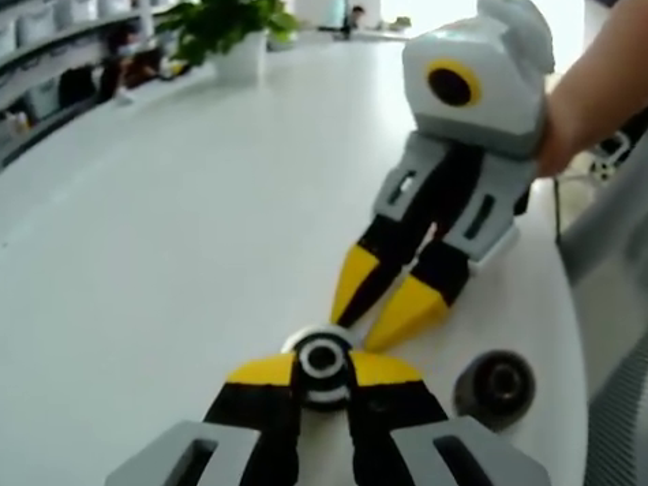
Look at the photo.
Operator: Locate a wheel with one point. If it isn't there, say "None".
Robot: (322, 356)
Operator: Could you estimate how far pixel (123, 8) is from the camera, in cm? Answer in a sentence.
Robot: Seen from the camera, pixel (123, 8) lies at a depth of 117.6 cm.
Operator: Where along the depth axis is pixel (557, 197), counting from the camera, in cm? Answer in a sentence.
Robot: The depth of pixel (557, 197) is 20.9 cm.
